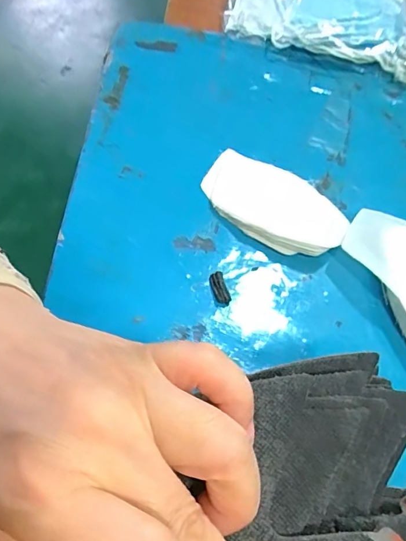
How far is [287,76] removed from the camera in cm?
41.9

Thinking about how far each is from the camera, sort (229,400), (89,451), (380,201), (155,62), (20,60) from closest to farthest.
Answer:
(89,451) < (229,400) < (380,201) < (155,62) < (20,60)

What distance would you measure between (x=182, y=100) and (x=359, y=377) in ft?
0.876

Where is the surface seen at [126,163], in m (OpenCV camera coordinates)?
(-0.056, -0.074, 0.337)

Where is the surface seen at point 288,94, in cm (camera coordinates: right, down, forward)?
(7.0, -14.1, 40.7)

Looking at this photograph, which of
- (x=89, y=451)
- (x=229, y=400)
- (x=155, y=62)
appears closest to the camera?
(x=89, y=451)

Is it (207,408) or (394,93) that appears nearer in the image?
(207,408)

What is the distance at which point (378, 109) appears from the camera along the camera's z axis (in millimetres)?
410

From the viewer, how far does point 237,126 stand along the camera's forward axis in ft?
1.206

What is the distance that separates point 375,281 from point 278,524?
0.604 feet

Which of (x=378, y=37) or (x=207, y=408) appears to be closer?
(x=207, y=408)

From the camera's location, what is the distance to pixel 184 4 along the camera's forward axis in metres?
0.470

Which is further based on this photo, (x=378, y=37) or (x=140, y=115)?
(x=378, y=37)

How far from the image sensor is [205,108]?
1.226 feet

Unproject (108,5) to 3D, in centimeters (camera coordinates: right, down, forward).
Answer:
(-35.7, -95.2, 181.2)

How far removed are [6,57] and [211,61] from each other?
1697 mm

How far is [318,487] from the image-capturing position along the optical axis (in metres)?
0.160

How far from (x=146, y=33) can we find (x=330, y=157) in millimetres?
191

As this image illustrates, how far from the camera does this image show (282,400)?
16.8 centimetres

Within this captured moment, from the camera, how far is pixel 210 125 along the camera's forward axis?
0.364 meters

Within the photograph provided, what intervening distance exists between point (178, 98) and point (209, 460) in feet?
1.028

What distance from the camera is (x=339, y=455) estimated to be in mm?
165

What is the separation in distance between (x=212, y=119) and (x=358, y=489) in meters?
0.286
